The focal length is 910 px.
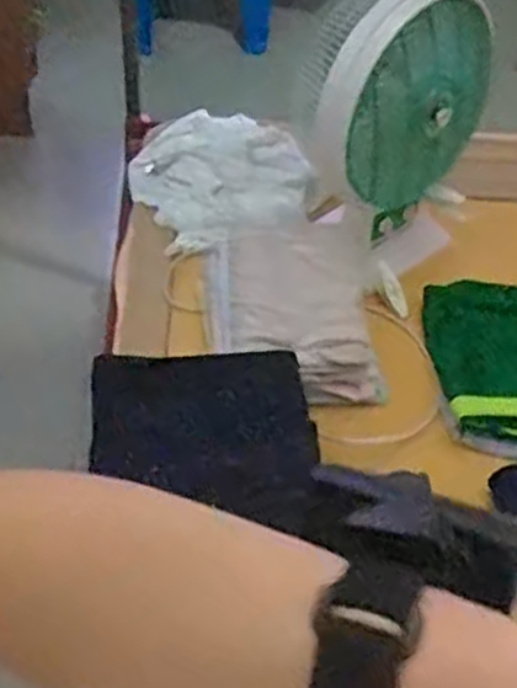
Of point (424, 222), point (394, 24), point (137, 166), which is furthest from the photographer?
point (137, 166)

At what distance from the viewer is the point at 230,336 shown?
3.571 ft

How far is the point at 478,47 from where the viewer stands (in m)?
1.125

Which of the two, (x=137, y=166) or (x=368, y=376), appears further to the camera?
(x=137, y=166)

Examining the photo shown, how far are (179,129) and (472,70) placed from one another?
19.56 inches

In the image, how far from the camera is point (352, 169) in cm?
117.1

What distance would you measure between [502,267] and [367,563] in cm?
125.9

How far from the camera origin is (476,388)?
1.114 m

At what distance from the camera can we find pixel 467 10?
3.557ft

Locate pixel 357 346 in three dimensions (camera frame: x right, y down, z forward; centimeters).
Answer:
(12.0, 0.3, 110.9)

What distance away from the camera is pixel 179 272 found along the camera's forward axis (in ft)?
4.262

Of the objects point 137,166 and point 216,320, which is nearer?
point 216,320

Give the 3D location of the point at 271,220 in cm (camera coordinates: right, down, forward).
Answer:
(1.9, -18.0, 132.1)

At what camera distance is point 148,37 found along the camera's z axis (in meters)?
2.729

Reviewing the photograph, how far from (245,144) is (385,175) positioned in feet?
0.901

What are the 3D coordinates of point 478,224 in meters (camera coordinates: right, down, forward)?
(0.360, -0.196, 1.484)

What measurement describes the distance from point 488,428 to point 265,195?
490mm

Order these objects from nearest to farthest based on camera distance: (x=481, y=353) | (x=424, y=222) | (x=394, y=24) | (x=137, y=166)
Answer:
(x=394, y=24) < (x=481, y=353) < (x=424, y=222) < (x=137, y=166)

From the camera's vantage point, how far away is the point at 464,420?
1093 mm

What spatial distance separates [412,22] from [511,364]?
0.432 meters

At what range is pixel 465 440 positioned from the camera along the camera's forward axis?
3.554 ft

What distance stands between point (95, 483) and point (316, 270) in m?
0.987

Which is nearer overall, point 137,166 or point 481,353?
point 481,353
